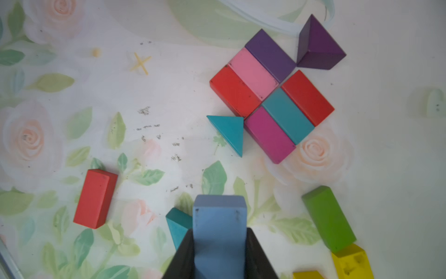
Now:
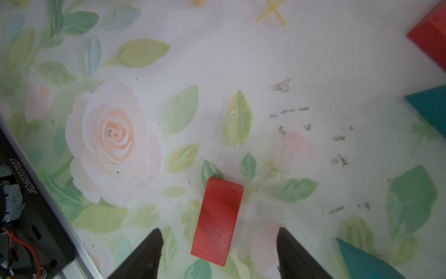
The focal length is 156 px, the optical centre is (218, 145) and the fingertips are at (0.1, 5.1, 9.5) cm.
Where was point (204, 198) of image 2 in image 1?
[85, 182]
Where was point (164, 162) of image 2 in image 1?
[64, 159]
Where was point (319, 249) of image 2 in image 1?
[163, 216]
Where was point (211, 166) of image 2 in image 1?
[97, 162]
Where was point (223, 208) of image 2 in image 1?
[97, 189]
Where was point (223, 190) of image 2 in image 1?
[98, 176]
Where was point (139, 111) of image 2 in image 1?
[49, 123]
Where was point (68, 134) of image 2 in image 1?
out of view
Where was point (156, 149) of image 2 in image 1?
[60, 150]
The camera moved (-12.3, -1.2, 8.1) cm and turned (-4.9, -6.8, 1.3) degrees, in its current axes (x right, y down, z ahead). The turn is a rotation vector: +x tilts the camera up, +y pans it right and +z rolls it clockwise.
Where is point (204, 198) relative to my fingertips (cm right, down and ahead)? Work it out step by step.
Same point in image 1: (85, 182)
Lens distortion: small
With the camera's turn undone = (85, 182) rotated by (4.9, 6.8, -1.3) degrees = (117, 168)
Disparity in x = 117 − 204 = -87 px
Pixels from centre = 117 − 218 = -101 px
Depth = (focal length × move right − pixels from centre × move ahead) ÷ disparity = (156 × (-12.3) − (-101) × 8.1) ÷ (-87) = (-1918.8 − (-818.1)) ÷ (-87) = -1100.7 ÷ (-87) = 12.7 cm
Right of the camera ≈ -1.2 cm
Down from the camera ≈ 4.0 cm
From the fingertips = (right, down, depth) − fingertips = (-1.2, 4.0, 12.7) − (0.1, 5.1, 9.5) = (-1.3, -1.1, 3.2) cm
Is that point where the fingertips would close? no
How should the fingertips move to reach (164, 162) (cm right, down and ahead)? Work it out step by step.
Same point in image 1: (64, 159)
Lens distortion: small
With the camera's turn undone = (64, 159) rotated by (4.9, 6.8, -1.3) degrees = (98, 148)
Disparity in x = 98 − 164 = -66 px
Pixels from centre = 98 − 218 = -120 px
Depth = (focal length × move right − pixels from centre × move ahead) ÷ disparity = (156 × (-12.3) − (-120) × 8.1) ÷ (-66) = (-1918.8 − (-972)) ÷ (-66) = -946.8 ÷ (-66) = 14.3 cm
Right of the camera ≈ -5.0 cm
Down from the camera ≈ 1.4 cm
From the fingertips = (right, down, depth) − fingertips = (-5.0, 1.4, 14.3) − (0.1, 5.1, 9.5) = (-5.1, -3.7, 4.8) cm
Is that point where the fingertips would close? no
